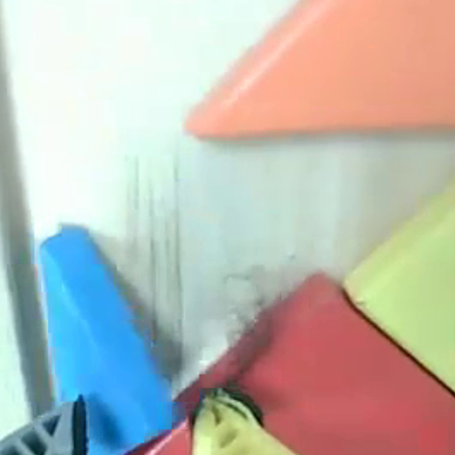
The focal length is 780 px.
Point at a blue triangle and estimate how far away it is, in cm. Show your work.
Position in the image: (103, 363)
Edge pixels: (44, 243), (137, 444)
Span in the image = √((137 - 44)² + (444 - 243)²) = 221 px
Actual span ≈ 3.5 cm
Distance = focal length × actual span / span in the image = 780 × 3.5 / 221 = 12.4 cm
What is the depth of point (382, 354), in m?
0.126
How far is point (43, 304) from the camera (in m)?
0.127
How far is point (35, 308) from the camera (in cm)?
12.7
